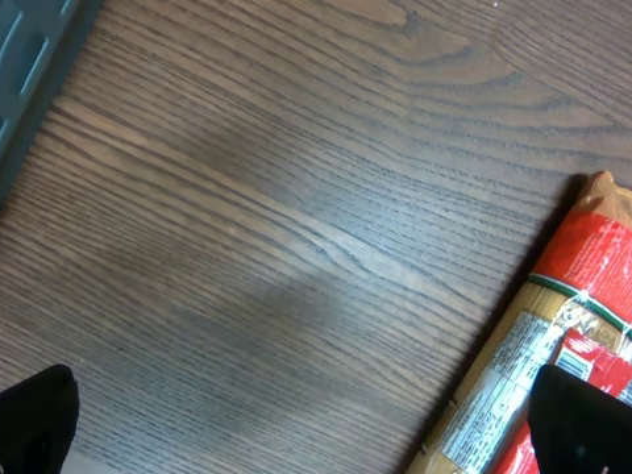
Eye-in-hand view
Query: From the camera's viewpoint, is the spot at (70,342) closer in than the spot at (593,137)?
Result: Yes.
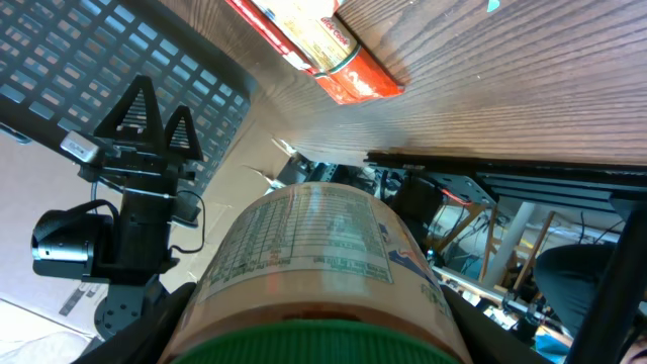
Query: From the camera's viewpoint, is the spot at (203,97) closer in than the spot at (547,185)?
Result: No.
